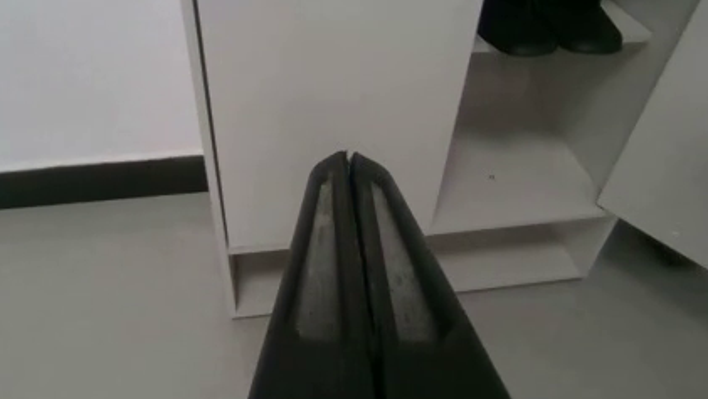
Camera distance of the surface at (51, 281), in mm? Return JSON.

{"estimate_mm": 728}

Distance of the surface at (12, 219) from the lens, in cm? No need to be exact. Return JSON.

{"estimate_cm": 79}

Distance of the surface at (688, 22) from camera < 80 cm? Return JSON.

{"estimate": true}

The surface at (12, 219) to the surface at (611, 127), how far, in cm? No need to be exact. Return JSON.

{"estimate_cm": 85}

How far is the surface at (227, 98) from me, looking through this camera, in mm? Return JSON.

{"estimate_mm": 461}

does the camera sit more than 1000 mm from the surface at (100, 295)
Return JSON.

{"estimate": false}

